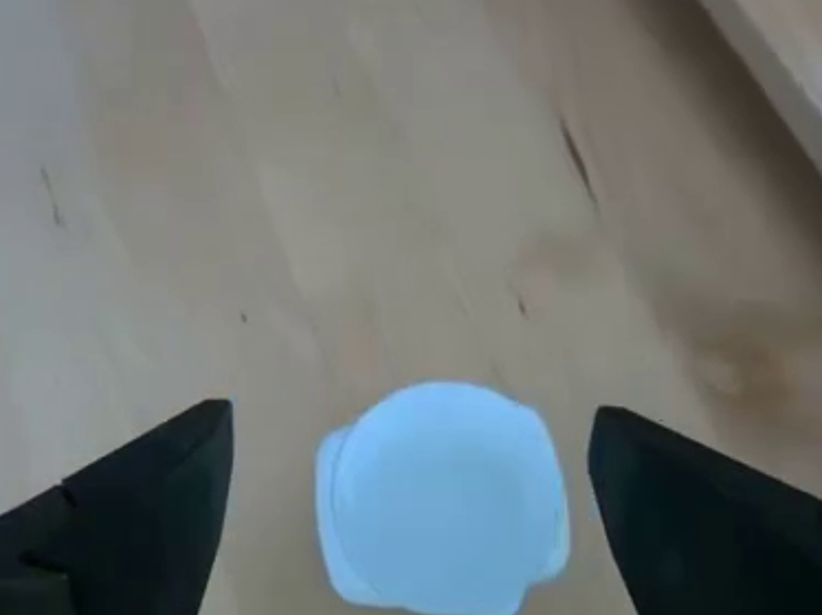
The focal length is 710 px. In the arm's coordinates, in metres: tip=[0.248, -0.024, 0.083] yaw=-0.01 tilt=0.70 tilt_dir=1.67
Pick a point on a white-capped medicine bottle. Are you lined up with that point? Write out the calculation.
White-capped medicine bottle: at (440, 499)
Where the gripper would land, going straight down: (415, 452)
Offset right in the image ≈ 0.004 m
Offset up in the image ≈ -0.008 m
Image right, in the arm's axes = (cos(yaw), sin(yaw)) = (cos(-0.01), sin(-0.01)) = (1.000, -0.010)
Image up, in the arm's axes = (-sin(yaw), cos(yaw)) = (0.010, 1.000)
Move = offset right × image right + offset up × image up = 0.004 × (1.000, -0.010) + (-0.008) × (0.010, 1.000) = (0.004, -0.008) m
Target = tip + move = (0.248, -0.024) + (0.004, -0.008) = (0.252, -0.032) m
Distance to move = √(0.004² + (-0.008)²) = 0.009 m
Lined up (within 0.02 m)? 0.009 < 0.02, so yes
